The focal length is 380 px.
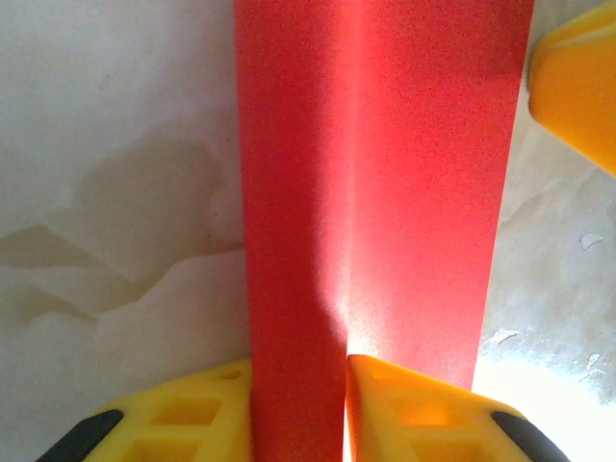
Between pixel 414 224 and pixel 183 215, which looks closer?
pixel 183 215

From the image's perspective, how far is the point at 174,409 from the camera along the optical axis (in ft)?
0.233

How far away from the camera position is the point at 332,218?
0.056m

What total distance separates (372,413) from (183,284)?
0.043 meters

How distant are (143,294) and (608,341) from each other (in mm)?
213

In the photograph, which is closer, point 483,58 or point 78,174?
point 78,174

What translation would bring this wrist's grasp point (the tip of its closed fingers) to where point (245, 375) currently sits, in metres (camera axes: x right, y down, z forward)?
(-0.012, -0.005, -0.017)

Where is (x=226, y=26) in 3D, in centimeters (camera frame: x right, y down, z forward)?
(-1.3, -3.7, 6.7)

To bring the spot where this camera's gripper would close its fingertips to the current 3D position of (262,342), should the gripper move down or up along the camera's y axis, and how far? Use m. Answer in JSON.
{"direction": "up", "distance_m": 0.017}

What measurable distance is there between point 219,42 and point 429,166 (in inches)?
2.14

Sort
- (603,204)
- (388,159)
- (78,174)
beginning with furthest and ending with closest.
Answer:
1. (603,204)
2. (388,159)
3. (78,174)

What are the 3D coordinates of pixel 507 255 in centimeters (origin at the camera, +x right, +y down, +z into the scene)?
(6.8, 0.7, 12.4)

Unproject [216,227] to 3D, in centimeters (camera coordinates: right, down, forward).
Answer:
(-1.7, -0.1, 7.6)

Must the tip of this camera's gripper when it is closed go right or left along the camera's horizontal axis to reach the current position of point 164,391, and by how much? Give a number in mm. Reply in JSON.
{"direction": "left", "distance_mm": 27}

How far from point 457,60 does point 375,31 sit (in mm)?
25

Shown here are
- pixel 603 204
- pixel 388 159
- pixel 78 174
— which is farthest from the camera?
pixel 603 204

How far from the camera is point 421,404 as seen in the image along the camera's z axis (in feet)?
0.232

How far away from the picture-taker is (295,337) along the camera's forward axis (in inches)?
2.37

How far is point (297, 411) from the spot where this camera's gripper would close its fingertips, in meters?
0.029

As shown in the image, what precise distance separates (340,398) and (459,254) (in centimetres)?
5.6

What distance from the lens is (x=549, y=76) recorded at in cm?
8.6

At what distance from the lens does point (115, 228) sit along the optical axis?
0.068m

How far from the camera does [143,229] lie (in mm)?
70

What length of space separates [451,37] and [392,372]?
7.6 centimetres

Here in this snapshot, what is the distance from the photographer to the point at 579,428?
0.644 ft

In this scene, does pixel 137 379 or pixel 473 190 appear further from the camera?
pixel 473 190

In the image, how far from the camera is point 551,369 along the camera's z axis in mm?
163
